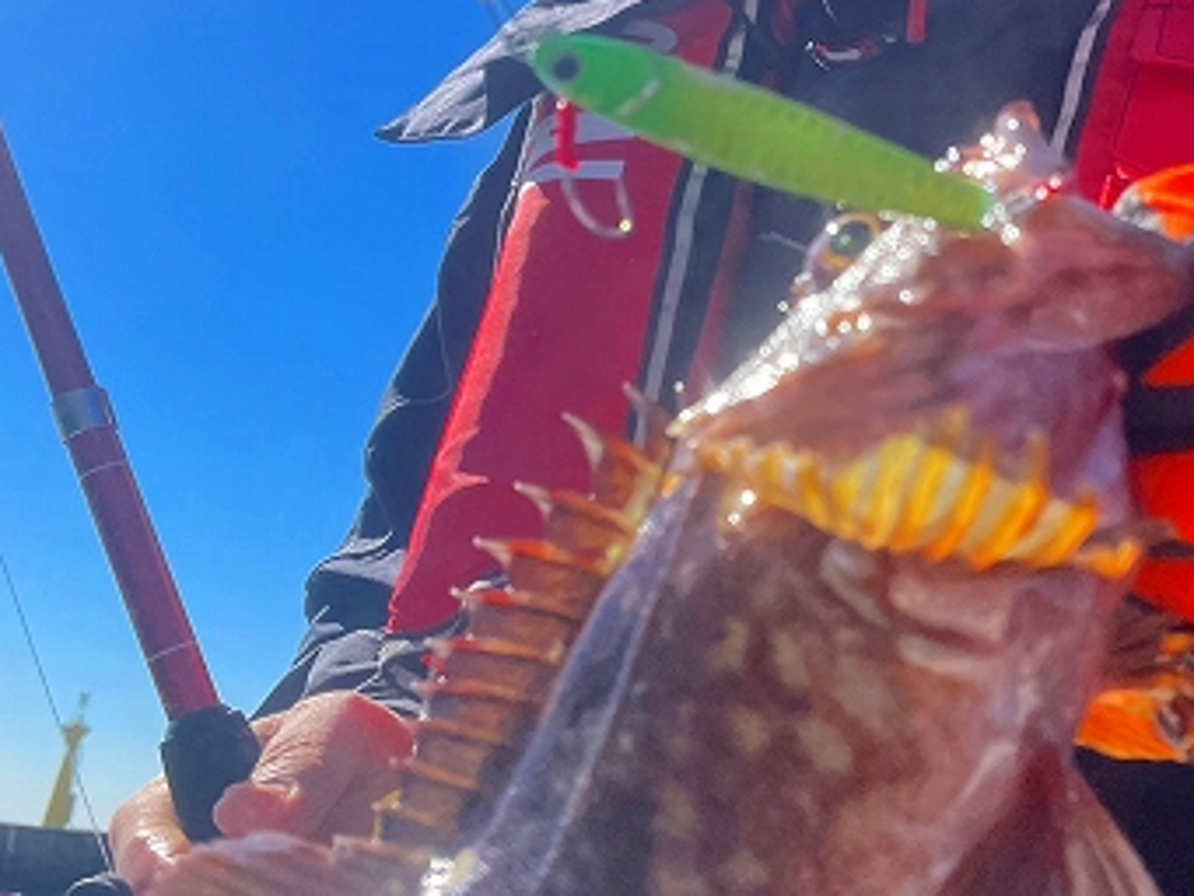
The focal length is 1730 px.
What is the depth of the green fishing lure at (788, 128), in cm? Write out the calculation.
Opposite edges: (528, 52), (990, 222)
Real size ≈ 5.9 cm
Apparent size = √((990 - 528)² + (222 - 52)²) = 492 px
Depth = focal length × real size / apparent size = 1730 × 5.9 / 492 = 20.7 cm
